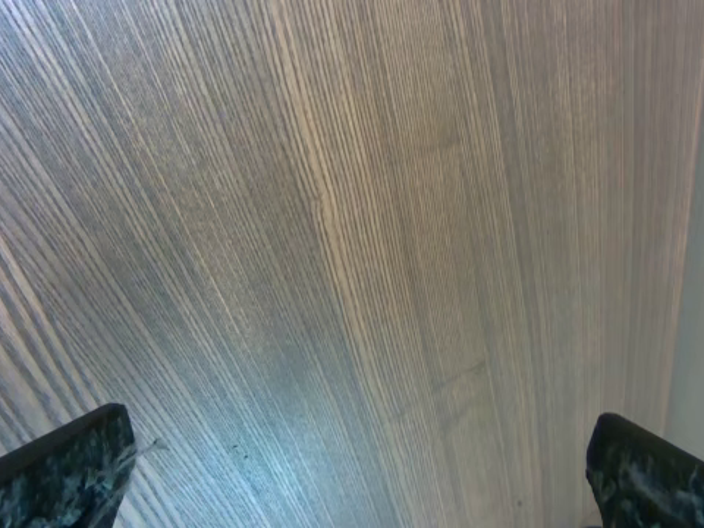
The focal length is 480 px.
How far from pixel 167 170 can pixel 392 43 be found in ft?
0.411

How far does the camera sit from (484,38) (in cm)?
26.4

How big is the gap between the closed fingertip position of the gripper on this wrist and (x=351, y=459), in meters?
0.231

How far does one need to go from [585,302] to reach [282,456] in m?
0.282

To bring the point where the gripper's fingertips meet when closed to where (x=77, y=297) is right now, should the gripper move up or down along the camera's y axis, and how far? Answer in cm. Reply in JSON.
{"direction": "up", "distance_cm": 2.1}

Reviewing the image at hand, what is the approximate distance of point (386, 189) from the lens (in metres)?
0.260

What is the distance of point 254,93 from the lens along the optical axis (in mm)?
209

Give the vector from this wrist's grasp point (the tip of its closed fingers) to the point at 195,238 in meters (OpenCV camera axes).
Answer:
(-0.072, -0.045, 0.120)

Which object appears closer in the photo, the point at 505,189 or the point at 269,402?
the point at 269,402

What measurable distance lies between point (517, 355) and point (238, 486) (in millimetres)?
225

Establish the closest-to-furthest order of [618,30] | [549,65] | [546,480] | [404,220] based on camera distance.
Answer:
[404,220] < [549,65] < [618,30] < [546,480]

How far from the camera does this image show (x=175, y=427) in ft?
0.776

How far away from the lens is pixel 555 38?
0.958 ft

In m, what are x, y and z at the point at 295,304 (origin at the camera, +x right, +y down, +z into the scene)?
(-0.029, 0.021, 0.251)

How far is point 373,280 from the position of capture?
27.4 cm

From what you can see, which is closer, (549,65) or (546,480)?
(549,65)

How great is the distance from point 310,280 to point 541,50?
20.2cm

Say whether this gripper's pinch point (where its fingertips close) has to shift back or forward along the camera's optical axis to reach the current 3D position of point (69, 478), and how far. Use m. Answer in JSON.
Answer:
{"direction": "back", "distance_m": 0.019}

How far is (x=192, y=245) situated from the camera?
0.215 metres

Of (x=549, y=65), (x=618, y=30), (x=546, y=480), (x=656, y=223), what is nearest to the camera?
(x=549, y=65)

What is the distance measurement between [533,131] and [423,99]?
94 mm

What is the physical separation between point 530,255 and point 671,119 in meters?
0.185

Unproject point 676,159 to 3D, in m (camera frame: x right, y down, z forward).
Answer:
(0.287, -0.093, 0.408)

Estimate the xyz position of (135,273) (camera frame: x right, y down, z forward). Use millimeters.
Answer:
(-92, 4, 206)

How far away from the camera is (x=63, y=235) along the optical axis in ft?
0.617

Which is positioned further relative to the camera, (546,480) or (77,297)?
(546,480)

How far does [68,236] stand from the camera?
0.189 metres
